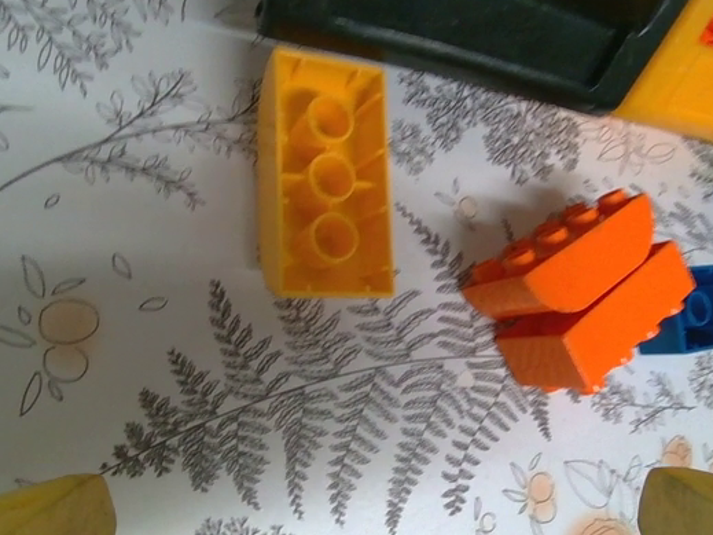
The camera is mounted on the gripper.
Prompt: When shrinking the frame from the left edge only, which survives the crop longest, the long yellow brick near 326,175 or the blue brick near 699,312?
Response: The blue brick

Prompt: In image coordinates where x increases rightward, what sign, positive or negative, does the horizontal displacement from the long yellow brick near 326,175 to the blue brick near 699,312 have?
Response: Positive

